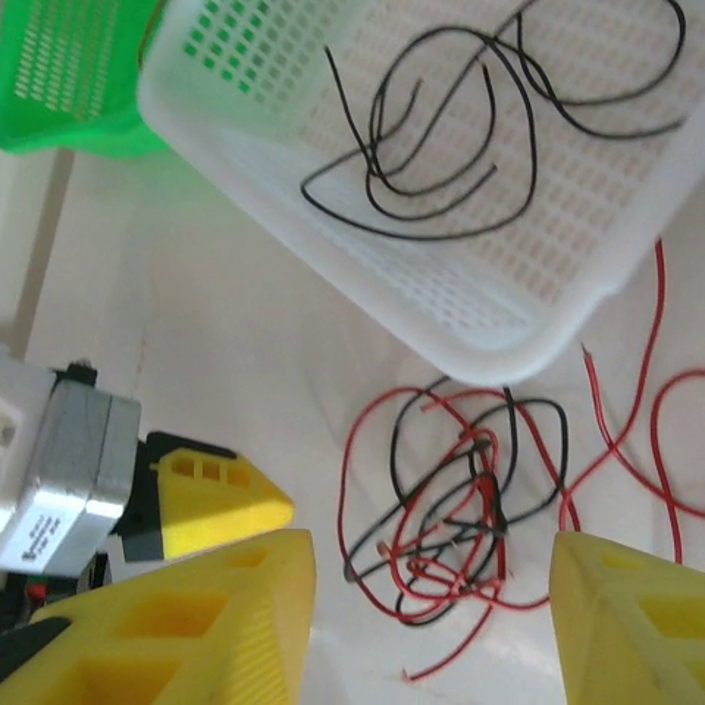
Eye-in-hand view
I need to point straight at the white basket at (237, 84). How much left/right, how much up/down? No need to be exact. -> Left 138 mm and up 59 mm.
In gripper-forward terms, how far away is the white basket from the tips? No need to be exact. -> 379 mm.
